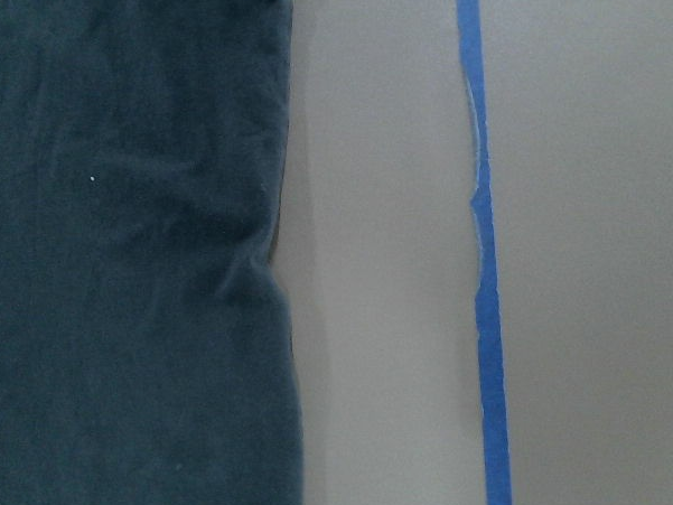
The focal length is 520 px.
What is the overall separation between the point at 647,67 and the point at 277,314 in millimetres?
187

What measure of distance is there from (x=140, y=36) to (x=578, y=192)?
21.8 centimetres

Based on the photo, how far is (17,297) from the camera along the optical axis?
0.847ft

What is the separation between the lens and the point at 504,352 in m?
0.215

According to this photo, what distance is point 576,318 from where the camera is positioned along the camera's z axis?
21.1cm

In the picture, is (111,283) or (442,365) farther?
(111,283)

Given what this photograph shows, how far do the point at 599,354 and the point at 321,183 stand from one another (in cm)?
13.7

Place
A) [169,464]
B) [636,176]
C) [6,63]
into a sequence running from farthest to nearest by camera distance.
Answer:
[6,63] → [169,464] → [636,176]

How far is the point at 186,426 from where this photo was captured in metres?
0.233

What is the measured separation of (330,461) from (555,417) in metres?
0.096

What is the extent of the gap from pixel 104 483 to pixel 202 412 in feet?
0.198

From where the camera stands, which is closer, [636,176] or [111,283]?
[636,176]

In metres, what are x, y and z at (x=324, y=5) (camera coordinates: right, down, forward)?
(-0.006, -0.117, 0.244)

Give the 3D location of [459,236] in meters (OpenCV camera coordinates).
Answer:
(0.053, -0.007, 0.223)

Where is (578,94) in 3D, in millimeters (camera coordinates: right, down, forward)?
(102, -67, 219)

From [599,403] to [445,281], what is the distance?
77 mm

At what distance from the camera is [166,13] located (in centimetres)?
25.3

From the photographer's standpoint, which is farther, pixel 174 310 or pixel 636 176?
pixel 174 310

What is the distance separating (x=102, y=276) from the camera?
24.9cm

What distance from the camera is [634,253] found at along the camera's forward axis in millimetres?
209

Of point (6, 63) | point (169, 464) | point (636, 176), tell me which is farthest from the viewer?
point (6, 63)

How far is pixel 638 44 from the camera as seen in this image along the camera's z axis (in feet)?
0.708

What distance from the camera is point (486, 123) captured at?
22.5 cm
